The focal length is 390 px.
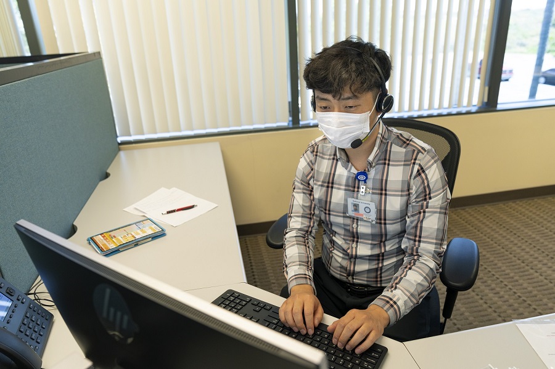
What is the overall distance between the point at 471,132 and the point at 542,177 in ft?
2.45

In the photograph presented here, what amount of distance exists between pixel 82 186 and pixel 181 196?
1.31 ft

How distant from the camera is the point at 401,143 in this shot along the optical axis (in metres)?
1.13

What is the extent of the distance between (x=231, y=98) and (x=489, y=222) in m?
1.91

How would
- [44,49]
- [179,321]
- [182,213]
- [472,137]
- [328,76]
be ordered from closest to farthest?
1. [179,321]
2. [328,76]
3. [182,213]
4. [44,49]
5. [472,137]

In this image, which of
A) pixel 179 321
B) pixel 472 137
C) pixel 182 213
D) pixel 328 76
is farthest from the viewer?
pixel 472 137

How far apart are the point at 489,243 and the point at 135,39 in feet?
7.92

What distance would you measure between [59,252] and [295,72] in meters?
2.03

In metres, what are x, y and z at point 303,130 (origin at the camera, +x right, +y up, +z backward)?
(0.16, 0.35, -2.46)

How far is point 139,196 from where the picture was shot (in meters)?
1.63

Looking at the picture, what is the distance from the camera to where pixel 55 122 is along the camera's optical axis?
4.46 ft

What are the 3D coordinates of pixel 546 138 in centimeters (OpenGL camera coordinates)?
(192, 32, -275)

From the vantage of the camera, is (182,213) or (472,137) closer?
(182,213)

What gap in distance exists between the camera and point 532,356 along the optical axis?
762 mm

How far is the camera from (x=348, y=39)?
1.11 metres

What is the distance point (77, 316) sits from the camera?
1.88 ft

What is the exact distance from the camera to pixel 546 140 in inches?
108

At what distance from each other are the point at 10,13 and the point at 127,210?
1.35m

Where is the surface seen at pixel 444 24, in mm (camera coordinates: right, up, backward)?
(1024, 981, -2361)

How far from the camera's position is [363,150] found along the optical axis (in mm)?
1167

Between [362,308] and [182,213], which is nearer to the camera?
[362,308]

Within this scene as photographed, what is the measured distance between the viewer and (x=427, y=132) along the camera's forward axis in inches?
53.2

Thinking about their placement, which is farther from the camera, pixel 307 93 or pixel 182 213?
pixel 307 93
